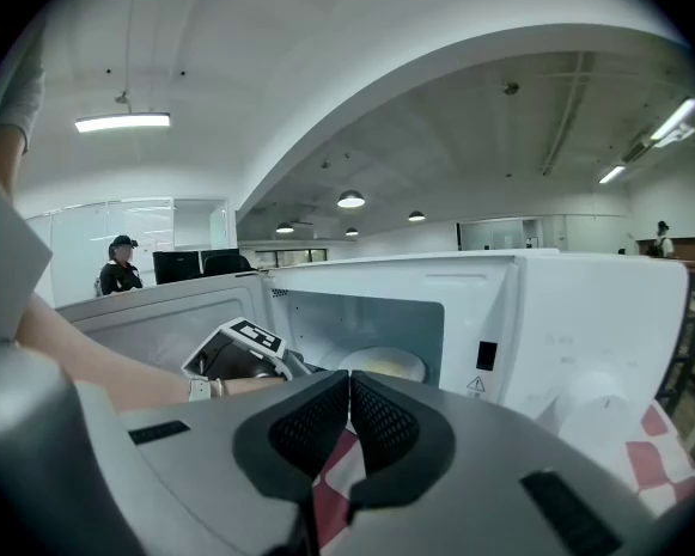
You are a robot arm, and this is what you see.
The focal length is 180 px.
**Along the viewing direction, how far away is point <230, 139>?**
2.574 m from the camera.

**Which one is more distant from the lens: the plate at <382, 366> or the dark square at <485, 356>?**
The plate is farther.

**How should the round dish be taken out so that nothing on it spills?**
Keep it level and lift gently.

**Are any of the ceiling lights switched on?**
Yes, several are lit.

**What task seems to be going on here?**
Someone seems to be using hand-held grippers to put a dish into a microwave or take it out.

